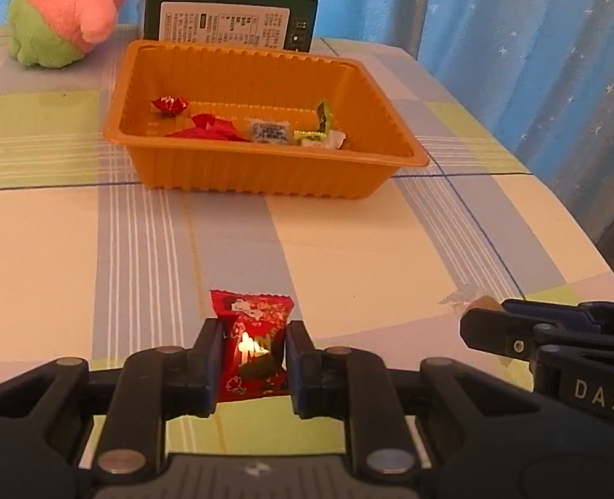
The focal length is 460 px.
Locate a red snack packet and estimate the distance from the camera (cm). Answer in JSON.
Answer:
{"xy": [252, 344], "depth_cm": 14.6}

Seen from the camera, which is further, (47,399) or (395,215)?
(395,215)

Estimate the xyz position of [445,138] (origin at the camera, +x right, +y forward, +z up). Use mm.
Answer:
(182, 565, 140)

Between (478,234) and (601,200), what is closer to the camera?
(478,234)

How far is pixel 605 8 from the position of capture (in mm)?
750

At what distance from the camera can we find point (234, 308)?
15.6cm

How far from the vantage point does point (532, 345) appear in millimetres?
168

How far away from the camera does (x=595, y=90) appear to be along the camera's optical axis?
907 millimetres

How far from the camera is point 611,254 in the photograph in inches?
47.36

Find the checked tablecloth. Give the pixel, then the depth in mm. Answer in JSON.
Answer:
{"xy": [21, 261], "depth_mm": 292}

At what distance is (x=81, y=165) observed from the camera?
1.235ft

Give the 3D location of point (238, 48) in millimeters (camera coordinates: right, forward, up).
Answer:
(-73, 470, 222)

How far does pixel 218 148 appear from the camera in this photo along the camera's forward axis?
0.327 m

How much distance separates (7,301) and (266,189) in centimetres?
23.3

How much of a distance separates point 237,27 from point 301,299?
0.327 meters

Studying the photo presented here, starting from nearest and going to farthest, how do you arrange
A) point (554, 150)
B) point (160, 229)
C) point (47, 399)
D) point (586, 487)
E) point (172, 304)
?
point (586, 487), point (47, 399), point (172, 304), point (160, 229), point (554, 150)

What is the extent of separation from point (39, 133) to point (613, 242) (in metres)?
1.418

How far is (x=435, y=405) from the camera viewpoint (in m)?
0.087

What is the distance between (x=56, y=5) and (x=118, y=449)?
21.63 inches
